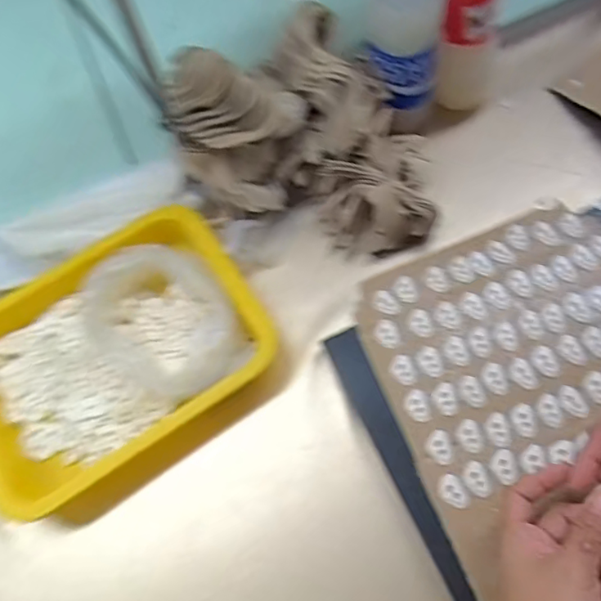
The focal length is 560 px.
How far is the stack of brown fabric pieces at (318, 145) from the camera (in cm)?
52.4
